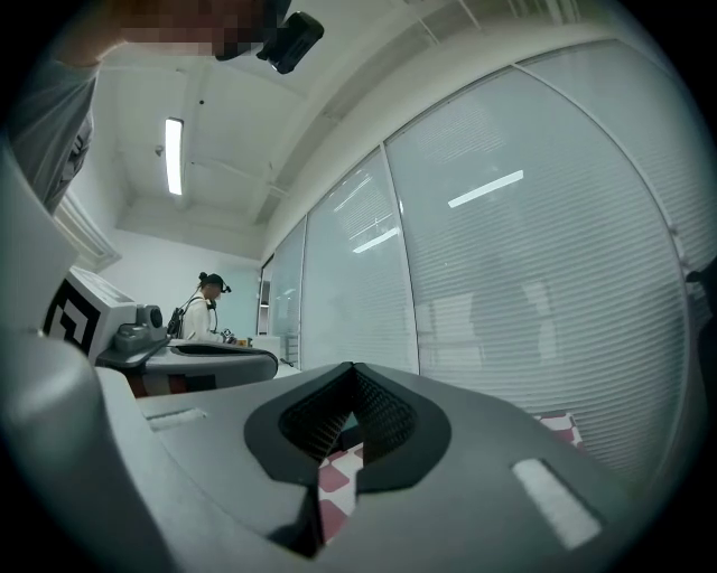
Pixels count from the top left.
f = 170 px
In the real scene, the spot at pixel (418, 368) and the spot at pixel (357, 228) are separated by 84 cm, point to point.
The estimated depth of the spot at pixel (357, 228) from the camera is 104 cm.
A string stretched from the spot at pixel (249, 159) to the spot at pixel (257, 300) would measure 233 cm.
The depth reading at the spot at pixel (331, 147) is 160 cm.
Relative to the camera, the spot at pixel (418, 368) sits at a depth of 61 cm.
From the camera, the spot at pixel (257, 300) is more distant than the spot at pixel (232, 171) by 85 cm.
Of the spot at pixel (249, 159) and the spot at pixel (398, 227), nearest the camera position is the spot at pixel (398, 227).
